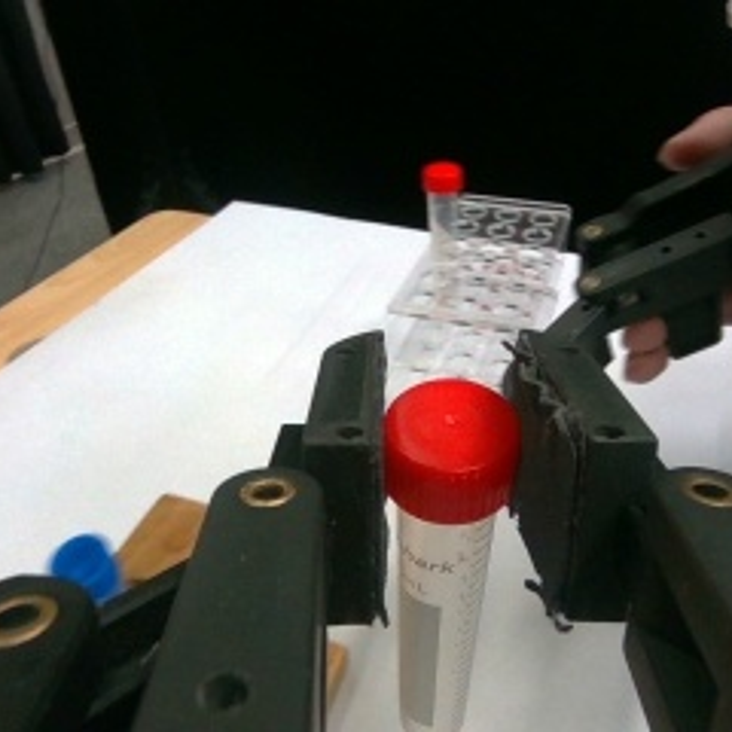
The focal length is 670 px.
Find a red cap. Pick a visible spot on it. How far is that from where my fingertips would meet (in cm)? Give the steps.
Where the fingertips would meet: pixel (443, 411), depth ≈ 11.4 cm
Red cap: pixel (452, 434), depth ≈ 9.5 cm
Forward = object depth - fingertip depth = 9.5 - 11.4 = -1.9 cm
Right of the fingertips ≈ 0.0 cm
Down from the fingertips ≈ 0.2 cm
Straight-line distance = √(forward² + right² + down²) = √((-1.9)² + 0.0² + 0.2²) = 1.9 cm
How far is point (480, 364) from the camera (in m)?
0.403
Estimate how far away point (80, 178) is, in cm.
237.9
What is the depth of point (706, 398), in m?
0.406
